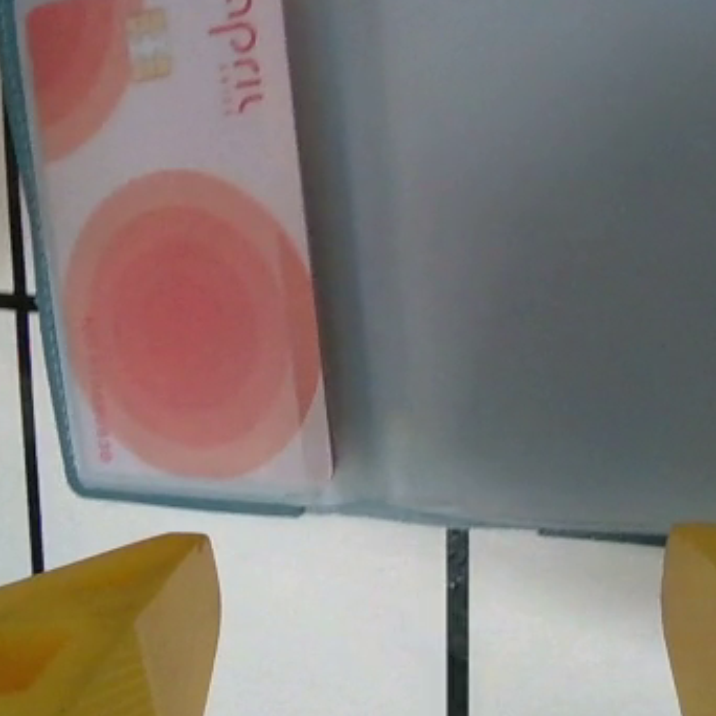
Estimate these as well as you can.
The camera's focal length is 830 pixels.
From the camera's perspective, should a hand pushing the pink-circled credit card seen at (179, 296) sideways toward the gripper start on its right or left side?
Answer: left
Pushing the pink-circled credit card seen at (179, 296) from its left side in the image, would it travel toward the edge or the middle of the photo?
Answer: the middle
